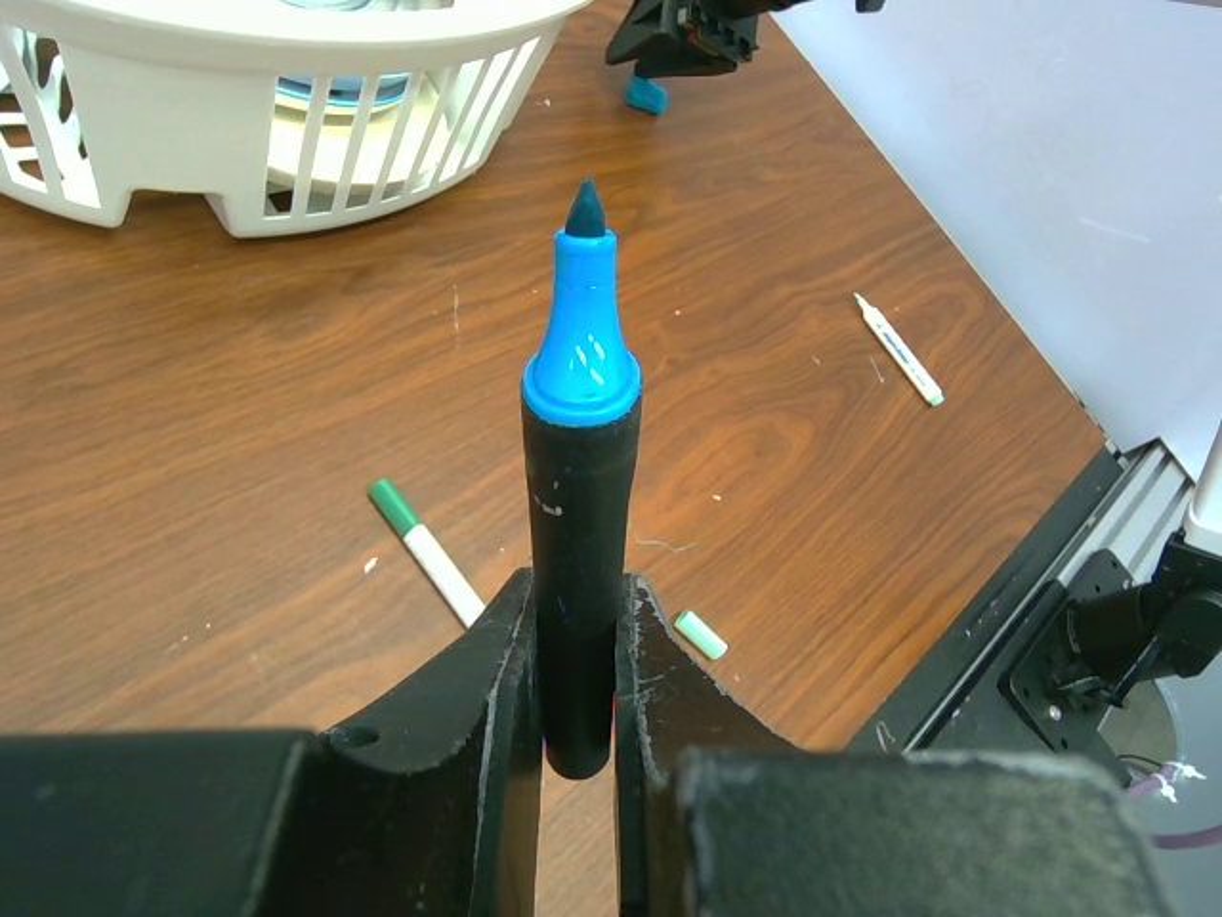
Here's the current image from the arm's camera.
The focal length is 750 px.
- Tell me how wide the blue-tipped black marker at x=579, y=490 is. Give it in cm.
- around 1.4 centimetres
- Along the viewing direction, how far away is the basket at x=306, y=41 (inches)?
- around 11.0 inches
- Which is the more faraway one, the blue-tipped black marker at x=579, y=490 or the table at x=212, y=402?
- the table
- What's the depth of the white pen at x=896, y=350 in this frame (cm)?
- around 60.8 centimetres
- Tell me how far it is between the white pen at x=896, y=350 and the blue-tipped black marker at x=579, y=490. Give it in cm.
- around 56.6 centimetres
